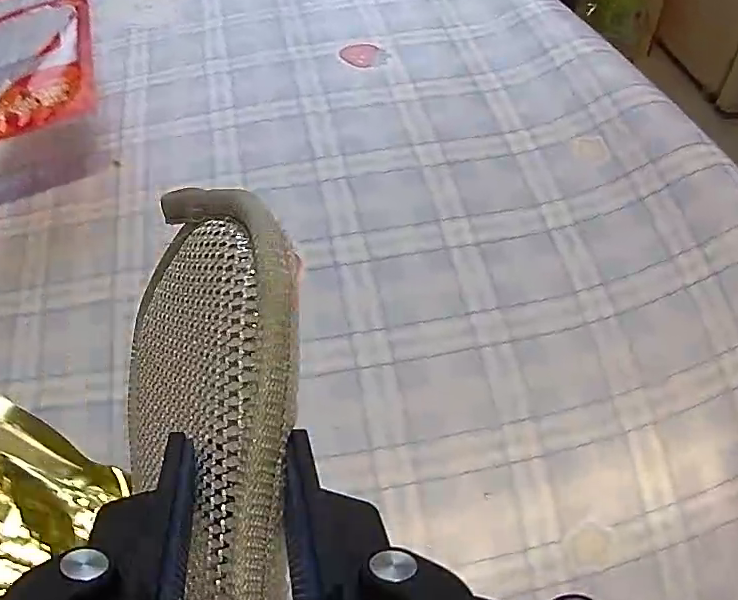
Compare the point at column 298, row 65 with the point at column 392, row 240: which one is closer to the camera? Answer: The point at column 392, row 240
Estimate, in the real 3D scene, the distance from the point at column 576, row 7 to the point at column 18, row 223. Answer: 1383 mm
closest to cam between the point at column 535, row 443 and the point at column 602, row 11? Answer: The point at column 535, row 443
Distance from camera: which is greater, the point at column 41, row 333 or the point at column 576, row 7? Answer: The point at column 576, row 7
